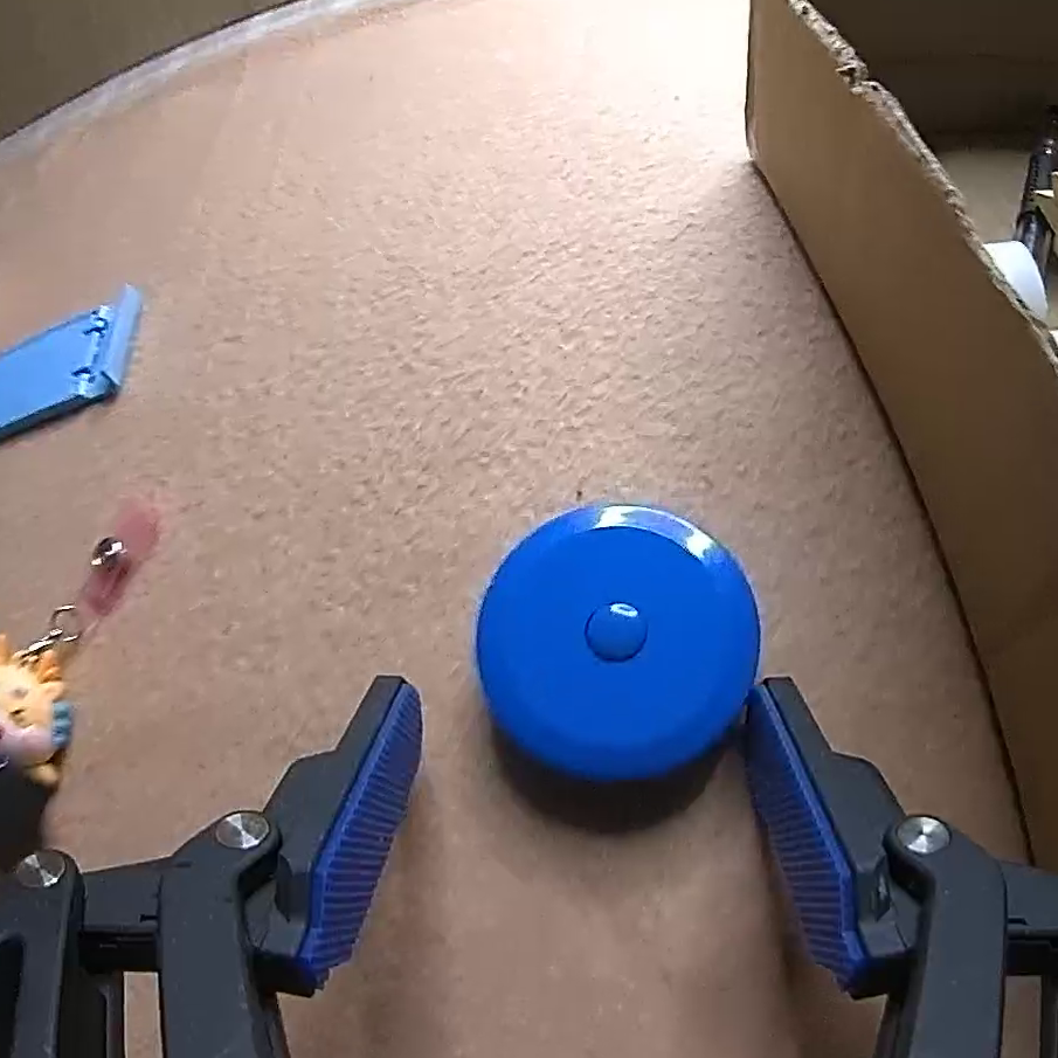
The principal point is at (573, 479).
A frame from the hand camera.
Give the 3D coordinates of the round blue tape measure relative to the camera origin, in meters, with the axis convention x right, y down, z forward.
[0.007, 0.020, 0.122]
